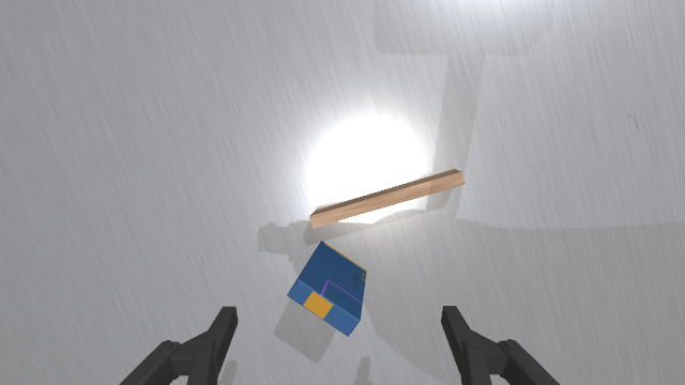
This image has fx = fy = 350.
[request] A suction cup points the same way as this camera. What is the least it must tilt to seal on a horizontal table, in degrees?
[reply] 11
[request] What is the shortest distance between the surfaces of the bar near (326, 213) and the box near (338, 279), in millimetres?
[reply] 16
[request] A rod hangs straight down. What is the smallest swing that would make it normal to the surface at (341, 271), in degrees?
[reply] 90
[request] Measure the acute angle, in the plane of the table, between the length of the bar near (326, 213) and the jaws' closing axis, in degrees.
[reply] 18
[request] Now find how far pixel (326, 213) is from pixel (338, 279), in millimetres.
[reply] 47
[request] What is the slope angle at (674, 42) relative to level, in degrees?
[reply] 0
